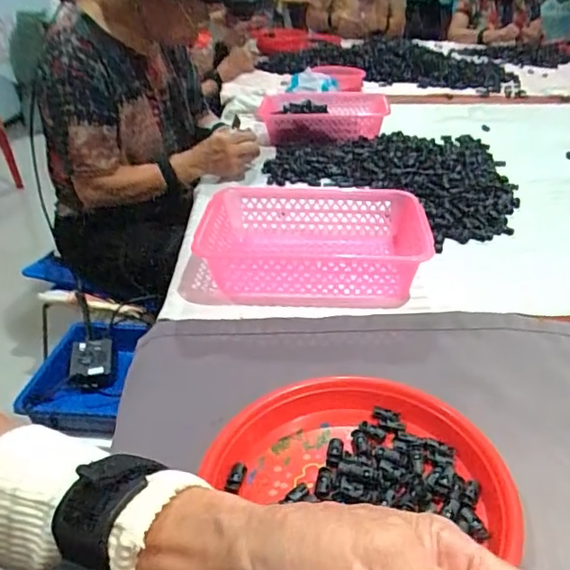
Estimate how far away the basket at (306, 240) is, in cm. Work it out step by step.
Edges: (191, 243), (434, 251)
True size ~ 34.6 cm
Size in the image = sqrt((434 - 191)**2 + (251 - 243)**2) = 243 px
Focal length ~ 520 px
Depth = focal length * true size / size in the image = 520 * 34.6 / 243 = 74.0 cm
